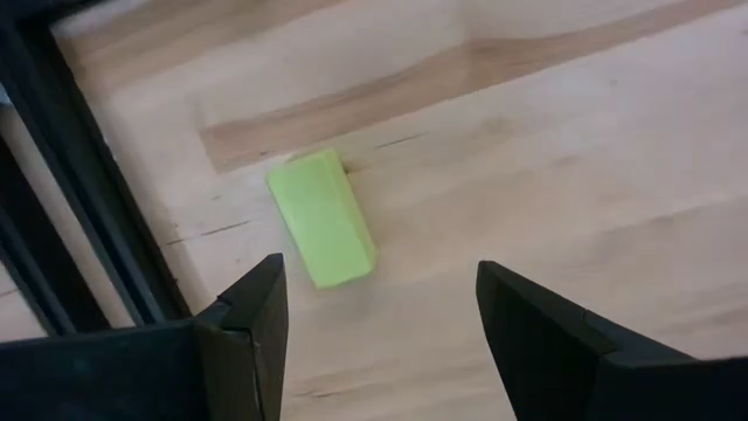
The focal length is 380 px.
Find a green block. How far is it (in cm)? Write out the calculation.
Location: (321, 219)
Endpoints: (297, 156), (352, 280)
Span in pixels = sqrt((352 - 297)^2 + (280 - 156)^2) = 136 px
Physical span: about 6.3 cm
Distance = focal length * physical span / span in pixels = 380 * 6.3 / 136 = 17.6 cm
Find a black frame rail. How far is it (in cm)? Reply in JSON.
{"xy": [96, 201], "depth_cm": 18.7}
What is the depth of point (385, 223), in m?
0.195
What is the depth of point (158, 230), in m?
0.208
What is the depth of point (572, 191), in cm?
18.4
